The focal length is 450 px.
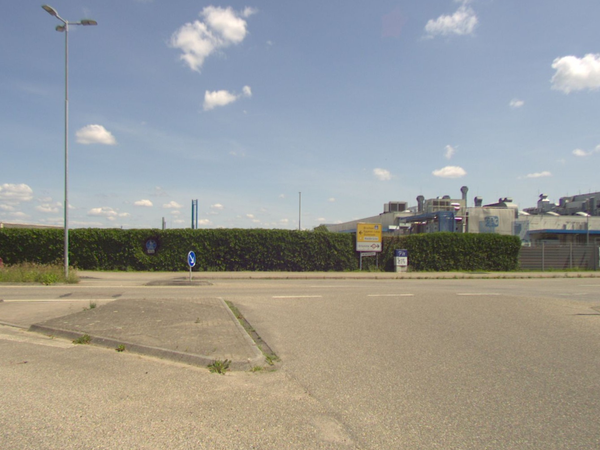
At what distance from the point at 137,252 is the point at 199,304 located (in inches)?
623

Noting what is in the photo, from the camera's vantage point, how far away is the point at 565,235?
6649cm

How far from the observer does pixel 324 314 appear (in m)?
10.3

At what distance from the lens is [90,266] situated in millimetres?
24838

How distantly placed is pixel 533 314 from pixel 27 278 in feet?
53.2

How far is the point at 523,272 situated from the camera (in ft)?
108

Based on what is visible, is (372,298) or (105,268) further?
(105,268)

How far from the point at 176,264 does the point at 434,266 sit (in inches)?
649

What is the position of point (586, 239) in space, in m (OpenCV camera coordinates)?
(42.64, 2.08, 71.23)

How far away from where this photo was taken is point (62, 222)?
1664cm

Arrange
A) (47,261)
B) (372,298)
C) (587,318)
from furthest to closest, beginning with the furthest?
(47,261)
(372,298)
(587,318)

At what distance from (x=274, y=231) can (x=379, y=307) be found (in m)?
16.0

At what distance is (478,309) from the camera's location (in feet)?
37.2

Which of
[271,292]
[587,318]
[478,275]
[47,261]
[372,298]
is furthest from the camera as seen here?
[478,275]

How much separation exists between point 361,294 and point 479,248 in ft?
61.4

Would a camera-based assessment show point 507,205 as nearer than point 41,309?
No

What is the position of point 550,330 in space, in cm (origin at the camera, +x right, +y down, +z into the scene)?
(439, 181, 830)

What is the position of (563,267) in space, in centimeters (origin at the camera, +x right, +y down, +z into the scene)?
(1899, 303, 3425)

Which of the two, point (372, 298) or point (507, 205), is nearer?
point (372, 298)

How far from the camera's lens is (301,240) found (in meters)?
27.2

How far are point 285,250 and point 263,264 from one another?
1548 mm

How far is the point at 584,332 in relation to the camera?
8.15 m

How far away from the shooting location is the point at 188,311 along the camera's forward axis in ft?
31.9
